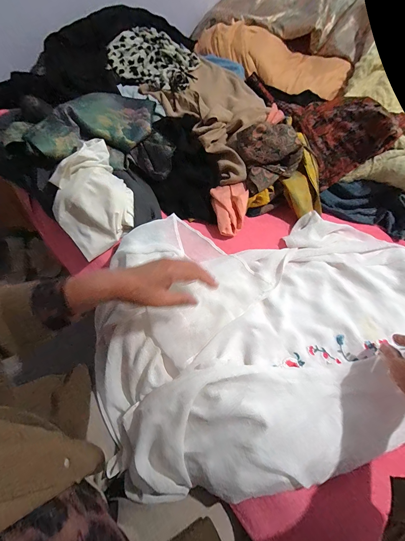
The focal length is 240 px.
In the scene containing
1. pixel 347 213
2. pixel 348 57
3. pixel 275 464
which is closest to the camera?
pixel 275 464

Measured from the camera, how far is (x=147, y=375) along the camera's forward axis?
414 mm

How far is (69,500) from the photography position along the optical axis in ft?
0.80

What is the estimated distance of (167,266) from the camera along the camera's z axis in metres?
0.36

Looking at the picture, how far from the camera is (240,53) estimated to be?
0.80 meters

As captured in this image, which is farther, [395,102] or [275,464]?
[395,102]

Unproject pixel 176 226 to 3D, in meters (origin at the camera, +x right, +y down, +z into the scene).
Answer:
(-0.060, -0.102, 0.560)

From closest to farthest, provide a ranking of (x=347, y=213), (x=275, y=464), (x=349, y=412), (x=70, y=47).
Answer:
(x=275, y=464)
(x=349, y=412)
(x=347, y=213)
(x=70, y=47)

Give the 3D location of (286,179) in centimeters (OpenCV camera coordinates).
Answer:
(20.5, -22.2, 58.9)

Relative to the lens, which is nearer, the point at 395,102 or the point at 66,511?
the point at 66,511

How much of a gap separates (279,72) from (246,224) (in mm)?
625

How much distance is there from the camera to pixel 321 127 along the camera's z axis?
2.057 ft

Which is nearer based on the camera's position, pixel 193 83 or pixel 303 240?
pixel 303 240

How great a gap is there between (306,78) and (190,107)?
461 millimetres

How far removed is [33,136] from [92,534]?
0.64 meters

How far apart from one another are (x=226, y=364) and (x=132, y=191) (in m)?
0.41

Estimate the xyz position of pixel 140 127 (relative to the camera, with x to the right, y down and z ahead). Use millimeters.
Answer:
(-154, -355, 603)

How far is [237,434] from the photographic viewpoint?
0.36 m

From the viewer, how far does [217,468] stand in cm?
36.3

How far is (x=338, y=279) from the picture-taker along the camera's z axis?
1.698 feet

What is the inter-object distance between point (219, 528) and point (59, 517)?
0.27 metres

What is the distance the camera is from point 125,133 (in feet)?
1.96

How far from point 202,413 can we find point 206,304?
0.18m
